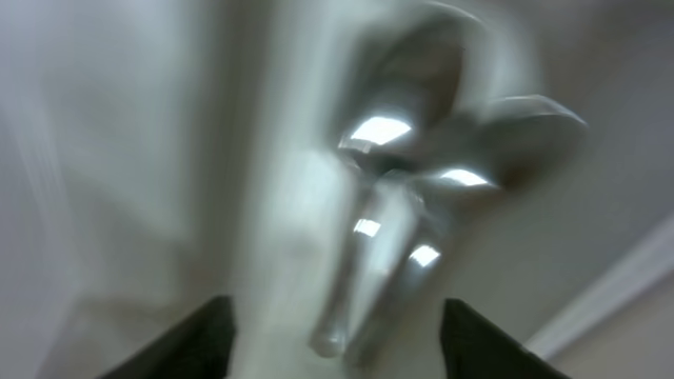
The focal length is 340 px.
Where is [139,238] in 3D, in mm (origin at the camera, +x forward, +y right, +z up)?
(156, -89, -23)

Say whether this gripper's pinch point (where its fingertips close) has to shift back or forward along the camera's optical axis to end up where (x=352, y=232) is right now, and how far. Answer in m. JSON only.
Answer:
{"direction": "forward", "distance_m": 0.055}

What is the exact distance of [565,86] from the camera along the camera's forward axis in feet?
0.354

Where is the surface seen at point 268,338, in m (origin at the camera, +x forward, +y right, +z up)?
(0.202, -0.039, -0.089)

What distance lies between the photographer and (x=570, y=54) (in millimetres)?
102

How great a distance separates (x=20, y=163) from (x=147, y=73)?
0.206 feet

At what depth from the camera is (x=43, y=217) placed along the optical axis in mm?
143

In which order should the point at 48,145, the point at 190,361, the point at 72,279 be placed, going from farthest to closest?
the point at 72,279 > the point at 48,145 > the point at 190,361

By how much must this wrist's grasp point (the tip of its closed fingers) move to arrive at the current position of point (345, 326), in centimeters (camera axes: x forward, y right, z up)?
(9.9, 0.7, -4.4)

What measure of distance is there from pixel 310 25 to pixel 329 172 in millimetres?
52

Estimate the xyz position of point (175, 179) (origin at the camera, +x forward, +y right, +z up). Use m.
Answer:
(0.135, -0.063, 0.003)

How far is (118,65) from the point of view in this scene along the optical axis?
0.358 feet

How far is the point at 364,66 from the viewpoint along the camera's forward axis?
107mm

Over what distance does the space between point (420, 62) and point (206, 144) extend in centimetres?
7.9

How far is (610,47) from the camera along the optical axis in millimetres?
100

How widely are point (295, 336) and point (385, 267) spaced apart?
0.255 feet

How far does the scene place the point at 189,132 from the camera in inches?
4.80

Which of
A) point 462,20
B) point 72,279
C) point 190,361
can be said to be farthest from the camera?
point 72,279

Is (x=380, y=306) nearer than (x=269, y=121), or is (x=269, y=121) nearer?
(x=269, y=121)

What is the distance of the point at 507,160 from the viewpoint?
0.124m

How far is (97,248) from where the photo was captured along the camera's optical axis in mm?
162

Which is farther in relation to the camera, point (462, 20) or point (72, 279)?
point (72, 279)

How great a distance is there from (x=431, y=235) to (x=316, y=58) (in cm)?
8.8

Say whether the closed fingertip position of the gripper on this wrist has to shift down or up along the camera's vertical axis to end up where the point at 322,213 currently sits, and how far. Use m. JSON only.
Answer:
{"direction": "up", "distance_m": 0.024}

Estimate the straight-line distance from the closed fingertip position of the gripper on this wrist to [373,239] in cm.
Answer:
6.1

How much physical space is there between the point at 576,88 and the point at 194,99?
0.124 meters

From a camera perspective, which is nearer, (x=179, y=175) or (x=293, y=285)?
(x=179, y=175)
